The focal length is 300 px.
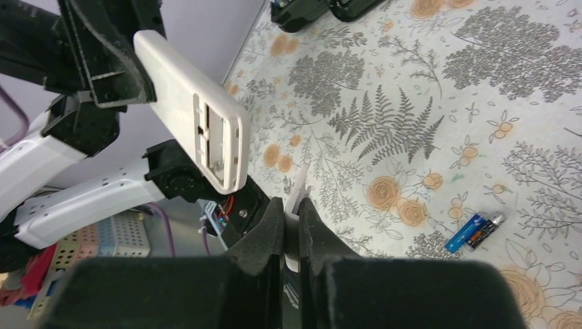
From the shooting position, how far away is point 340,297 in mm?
32

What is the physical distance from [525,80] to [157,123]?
72.4cm

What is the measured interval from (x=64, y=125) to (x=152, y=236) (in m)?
0.499

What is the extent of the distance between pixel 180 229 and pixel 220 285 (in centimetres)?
68.8

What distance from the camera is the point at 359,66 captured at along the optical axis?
411mm

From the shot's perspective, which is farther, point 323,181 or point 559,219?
point 323,181

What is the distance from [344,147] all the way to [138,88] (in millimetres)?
261

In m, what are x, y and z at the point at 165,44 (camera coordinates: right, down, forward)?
(-0.082, -0.079, 0.187)

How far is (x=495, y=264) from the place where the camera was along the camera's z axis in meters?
0.254

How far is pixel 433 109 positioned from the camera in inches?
12.73

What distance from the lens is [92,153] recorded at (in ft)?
1.186

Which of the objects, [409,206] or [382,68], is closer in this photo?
[409,206]

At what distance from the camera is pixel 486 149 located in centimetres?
27.9

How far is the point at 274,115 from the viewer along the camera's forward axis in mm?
517

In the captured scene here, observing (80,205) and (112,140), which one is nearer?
(112,140)

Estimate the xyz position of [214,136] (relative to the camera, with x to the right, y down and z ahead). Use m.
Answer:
(-0.042, -0.017, 0.158)

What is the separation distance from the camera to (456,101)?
308 millimetres

